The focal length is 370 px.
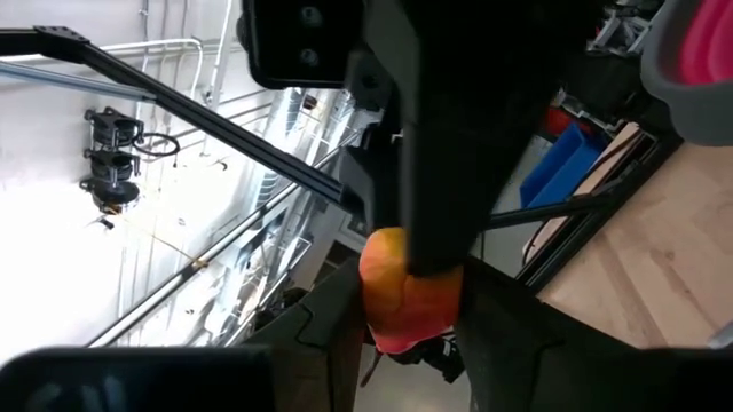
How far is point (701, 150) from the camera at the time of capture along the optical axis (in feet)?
1.51

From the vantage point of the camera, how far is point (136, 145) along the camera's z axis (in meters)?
2.68

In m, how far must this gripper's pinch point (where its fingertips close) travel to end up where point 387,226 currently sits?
0.04

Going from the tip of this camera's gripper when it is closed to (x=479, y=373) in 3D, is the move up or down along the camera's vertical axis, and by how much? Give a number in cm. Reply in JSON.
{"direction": "down", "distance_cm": 1.8}

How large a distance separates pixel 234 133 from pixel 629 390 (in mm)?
736

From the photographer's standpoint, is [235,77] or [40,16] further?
[235,77]

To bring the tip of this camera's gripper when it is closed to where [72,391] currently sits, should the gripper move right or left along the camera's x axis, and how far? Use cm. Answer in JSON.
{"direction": "left", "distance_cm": 3.9}

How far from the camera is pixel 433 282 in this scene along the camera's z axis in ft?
0.30

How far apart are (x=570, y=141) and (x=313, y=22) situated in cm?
237.4

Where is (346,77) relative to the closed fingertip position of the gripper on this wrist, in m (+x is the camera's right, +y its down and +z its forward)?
(-0.020, -0.078, 0.058)

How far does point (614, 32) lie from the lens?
1.85m

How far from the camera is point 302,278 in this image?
561.2cm

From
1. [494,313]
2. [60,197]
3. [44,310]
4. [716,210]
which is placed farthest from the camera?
[44,310]

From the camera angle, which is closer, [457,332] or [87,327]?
[457,332]

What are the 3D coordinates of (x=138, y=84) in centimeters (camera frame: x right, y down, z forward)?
(-45.6, -24.6, 72.5)

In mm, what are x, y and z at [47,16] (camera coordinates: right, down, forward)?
(-1722, -1029, 1969)

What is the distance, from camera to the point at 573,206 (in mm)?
583

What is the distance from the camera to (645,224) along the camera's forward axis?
0.48m

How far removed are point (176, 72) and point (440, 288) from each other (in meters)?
3.49

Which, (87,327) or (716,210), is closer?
(716,210)

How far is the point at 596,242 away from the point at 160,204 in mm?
3609

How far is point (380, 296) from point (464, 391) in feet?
10.10

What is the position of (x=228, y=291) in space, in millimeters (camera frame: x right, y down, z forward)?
(-1833, 1098, 4846)

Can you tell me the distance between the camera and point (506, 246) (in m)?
3.23

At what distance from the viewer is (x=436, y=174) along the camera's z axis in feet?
0.29

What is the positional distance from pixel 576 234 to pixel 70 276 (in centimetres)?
346.9

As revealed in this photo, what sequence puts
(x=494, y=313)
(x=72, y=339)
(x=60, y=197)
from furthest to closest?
(x=72, y=339) → (x=60, y=197) → (x=494, y=313)
